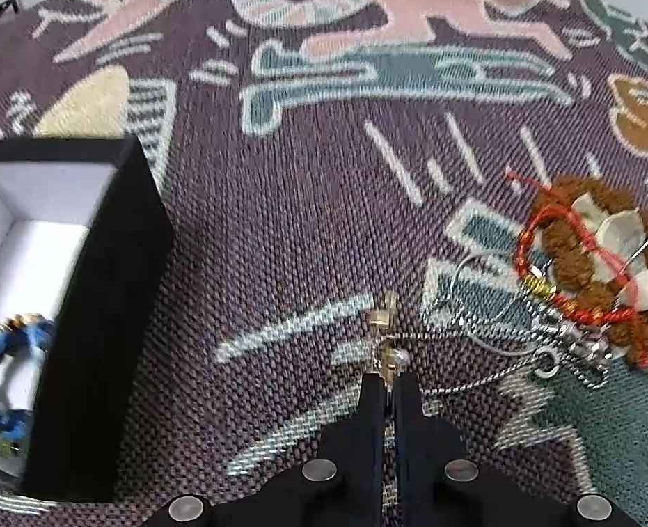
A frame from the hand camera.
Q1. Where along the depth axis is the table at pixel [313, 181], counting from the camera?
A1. 20.2 centimetres

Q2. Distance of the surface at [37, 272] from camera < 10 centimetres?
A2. Nope

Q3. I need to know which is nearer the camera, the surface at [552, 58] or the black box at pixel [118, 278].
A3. The black box at pixel [118, 278]

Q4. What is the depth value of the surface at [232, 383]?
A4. 15.2 centimetres

